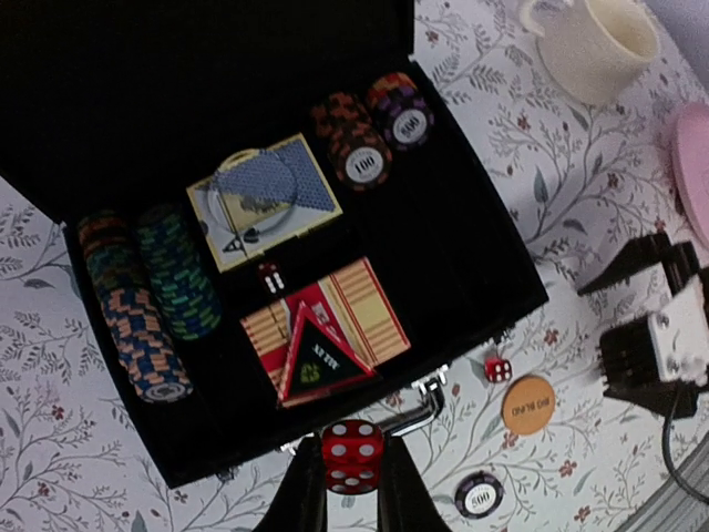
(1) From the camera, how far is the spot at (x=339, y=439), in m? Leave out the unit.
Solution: 0.084
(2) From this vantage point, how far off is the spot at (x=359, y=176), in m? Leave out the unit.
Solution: 0.254
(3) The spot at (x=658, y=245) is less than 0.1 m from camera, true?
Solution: No.
